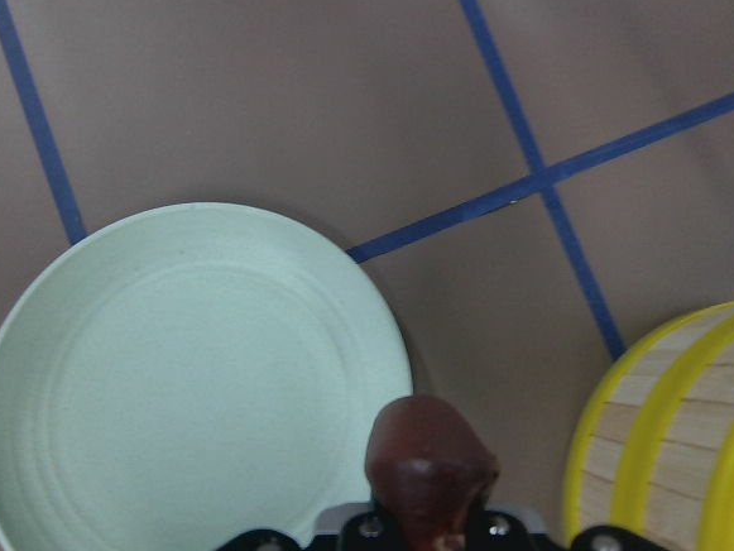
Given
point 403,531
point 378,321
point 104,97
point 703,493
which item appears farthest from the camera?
point 104,97

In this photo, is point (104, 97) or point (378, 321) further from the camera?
point (104, 97)

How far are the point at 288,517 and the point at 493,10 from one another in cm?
30.8

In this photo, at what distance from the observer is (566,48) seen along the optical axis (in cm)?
34.9

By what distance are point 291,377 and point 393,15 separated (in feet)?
0.712

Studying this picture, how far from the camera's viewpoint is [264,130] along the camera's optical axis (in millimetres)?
327

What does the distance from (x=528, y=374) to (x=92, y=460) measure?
228 mm

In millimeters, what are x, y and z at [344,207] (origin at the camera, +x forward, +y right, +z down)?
(324, -13, -38)

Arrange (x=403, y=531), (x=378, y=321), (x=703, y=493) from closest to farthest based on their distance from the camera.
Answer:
1. (x=403, y=531)
2. (x=703, y=493)
3. (x=378, y=321)

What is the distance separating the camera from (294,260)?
29.9cm

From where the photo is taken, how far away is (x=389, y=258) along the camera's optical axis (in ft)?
1.057

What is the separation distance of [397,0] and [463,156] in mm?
102

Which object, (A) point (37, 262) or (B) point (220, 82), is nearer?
(A) point (37, 262)

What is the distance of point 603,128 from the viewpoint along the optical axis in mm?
344

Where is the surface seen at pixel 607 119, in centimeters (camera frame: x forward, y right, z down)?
(34.5, 14.3, -9.3)

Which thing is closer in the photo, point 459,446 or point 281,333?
point 459,446

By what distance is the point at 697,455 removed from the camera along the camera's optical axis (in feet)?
0.678

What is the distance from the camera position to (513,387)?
31.7 centimetres

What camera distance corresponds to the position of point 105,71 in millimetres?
324

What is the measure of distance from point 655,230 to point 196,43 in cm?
28.5

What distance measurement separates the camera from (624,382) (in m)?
0.279

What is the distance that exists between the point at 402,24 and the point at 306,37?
0.057 meters

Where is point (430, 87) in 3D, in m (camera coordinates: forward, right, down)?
(0.338, 0.037, -0.109)
